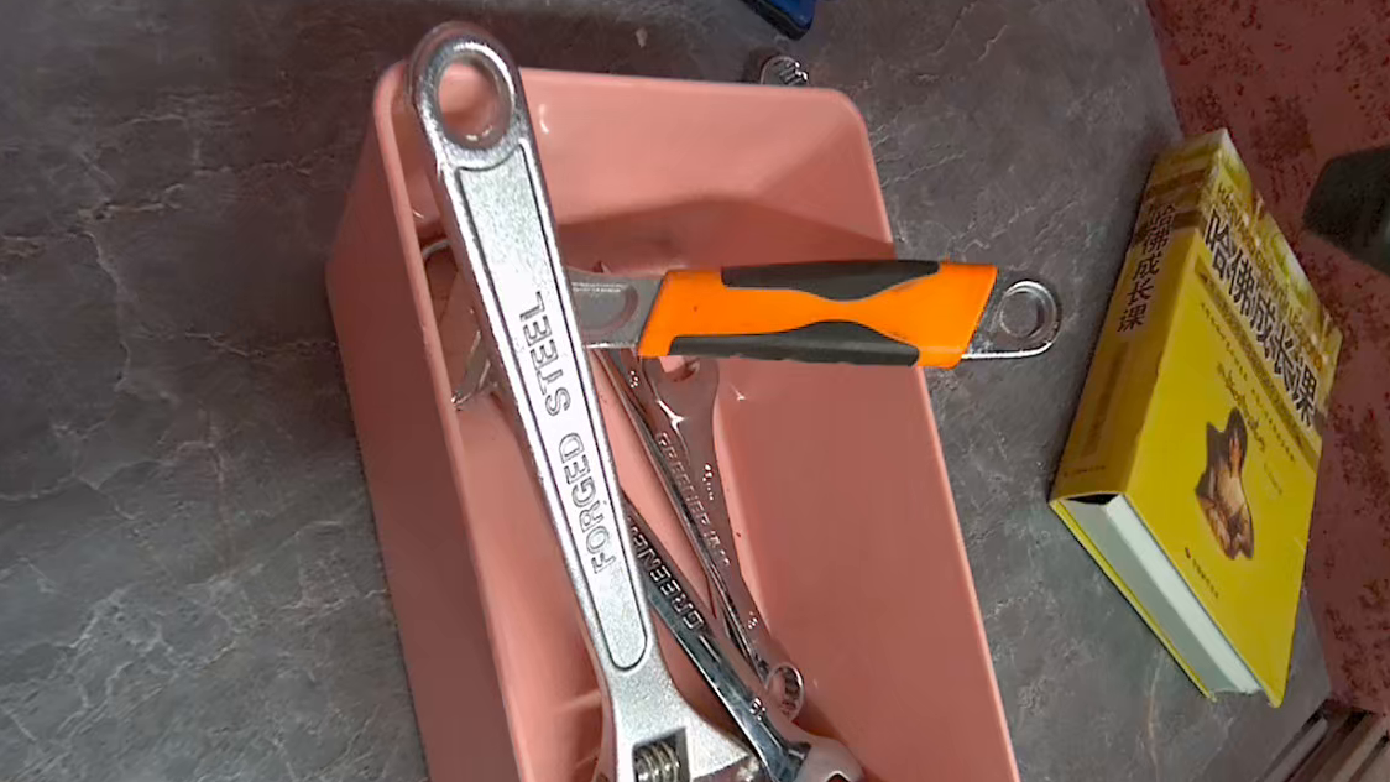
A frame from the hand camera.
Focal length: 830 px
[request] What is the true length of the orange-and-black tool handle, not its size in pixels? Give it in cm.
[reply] roughly 9.4 centimeters
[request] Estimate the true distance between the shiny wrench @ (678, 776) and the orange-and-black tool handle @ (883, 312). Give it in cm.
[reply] roughly 14.3 centimeters
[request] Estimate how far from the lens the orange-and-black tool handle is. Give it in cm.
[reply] roughly 23.7 centimeters
